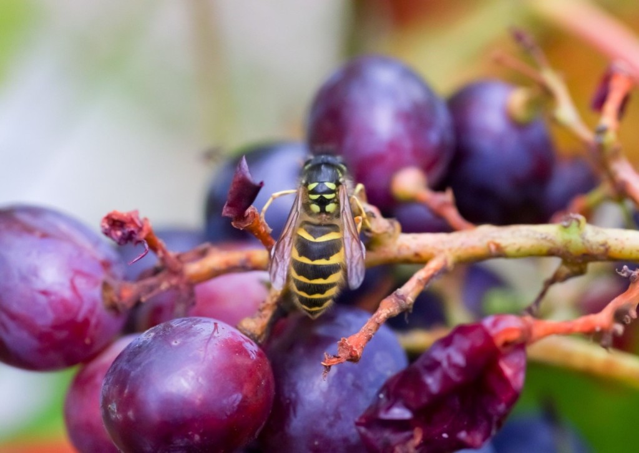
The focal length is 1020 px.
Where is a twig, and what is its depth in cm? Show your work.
Pixel: (387, 311)
Edges: (324, 371), (447, 256)
Size in the image = √((447 - 324)² + (371 - 256)²) = 168 px
Physical size ≈ 1.4 cm
Depth = focal length × physical size / size in the image = 1020 × 1.4 / 168 = 8.5 cm
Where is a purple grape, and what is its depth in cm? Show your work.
Pixel: (188, 389)
Edges: (101, 404), (272, 375)
Size in the image = √((272 - 101)² + (404 - 375)²) = 173 px
Physical size ≈ 1.4 cm
Depth = focal length × physical size / size in the image = 1020 × 1.4 / 173 = 8.3 cm
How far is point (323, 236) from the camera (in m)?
0.09
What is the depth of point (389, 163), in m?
0.11
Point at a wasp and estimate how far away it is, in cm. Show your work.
Pixel: (318, 239)
Edges: (311, 317), (326, 155)
Size in the image = √((326 - 311)² + (317 - 155)²) = 163 px
Physical size ≈ 1.4 cm
Depth = focal length × physical size / size in the image = 1020 × 1.4 / 163 = 8.8 cm
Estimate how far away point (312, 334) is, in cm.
9.4
